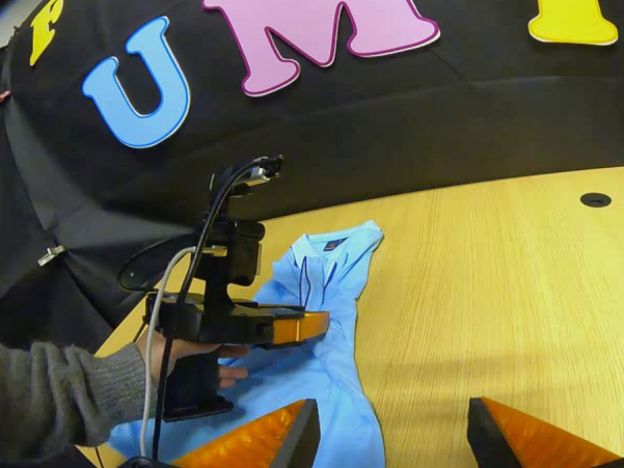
[request] Which object has the greater depth, the surface at column 136, row 411 or the surface at column 131, row 301? Reply in plain English.
[reply] Between the surface at column 136, row 411 and the surface at column 131, row 301, the object deeper in the scene is the surface at column 131, row 301.
[request] What's the length of the vector from the surface at column 450, row 19 to the surface at column 131, row 301? Reply in plain English.
[reply] Measured in 3D, the distance from the surface at column 450, row 19 to the surface at column 131, row 301 is 112.6 cm.
[request] What's the camera depth reading for the surface at column 146, row 125? Reply in plain English.
[reply] Relative to the camera, the surface at column 146, row 125 sits at a depth of 63.9 cm.
[request] Depth estimate for the surface at column 171, row 190, please. Reply in plain English.
[reply] The range from the camera to the surface at column 171, row 190 is 79.1 cm.
[request] Is the surface at column 353, row 416 further back in the scene than the surface at column 450, row 19? (yes/no)
[reply] no
[request] what depth is the surface at column 224, row 404 at
Reply in plain English.
[reply] The surface at column 224, row 404 has a depth from the camera of 27.9 cm.
[request] How far do you reckon the surface at column 224, row 404 is from the surface at column 136, row 411? Reply in plain English.
[reply] Straight-line distance, the surface at column 224, row 404 to the surface at column 136, row 411: 9.1 cm.
